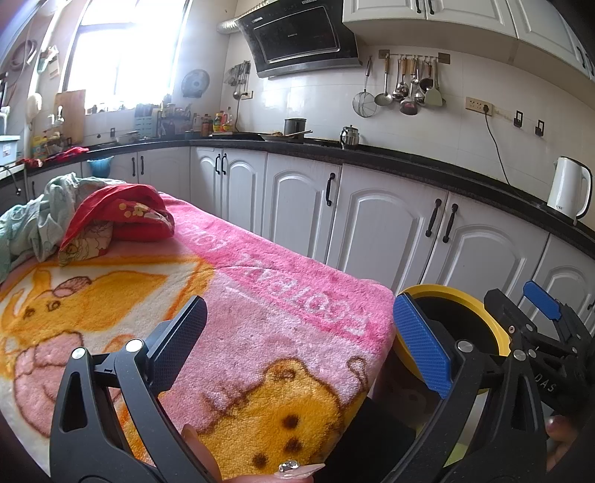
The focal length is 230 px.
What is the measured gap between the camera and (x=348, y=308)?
296 millimetres

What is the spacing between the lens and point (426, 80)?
2.807 ft

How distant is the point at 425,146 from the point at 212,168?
4.214 feet

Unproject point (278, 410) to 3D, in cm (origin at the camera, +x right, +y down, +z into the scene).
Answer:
(-1.6, 14.9, 15.4)

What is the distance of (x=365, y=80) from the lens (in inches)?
43.57

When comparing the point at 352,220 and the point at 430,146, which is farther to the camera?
the point at 430,146

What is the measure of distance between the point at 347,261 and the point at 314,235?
0.601 ft

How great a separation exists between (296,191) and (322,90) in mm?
881

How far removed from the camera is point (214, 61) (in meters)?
1.720

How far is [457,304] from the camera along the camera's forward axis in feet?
1.318

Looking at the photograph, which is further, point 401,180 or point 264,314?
point 401,180

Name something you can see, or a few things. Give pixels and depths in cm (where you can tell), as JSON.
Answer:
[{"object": "long jewelled nail", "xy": [298, 468]}, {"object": "bin", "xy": [457, 297], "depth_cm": 40.3}, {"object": "blanket", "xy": [283, 320], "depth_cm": 26.5}]

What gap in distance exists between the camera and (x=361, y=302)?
0.311 metres

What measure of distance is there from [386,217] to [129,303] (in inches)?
29.56

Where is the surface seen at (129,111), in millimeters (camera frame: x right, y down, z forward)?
(-1445, -1074, 1347)

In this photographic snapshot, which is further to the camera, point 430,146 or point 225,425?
point 430,146

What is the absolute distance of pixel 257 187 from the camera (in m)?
1.124

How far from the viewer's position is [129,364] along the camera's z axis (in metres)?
0.053
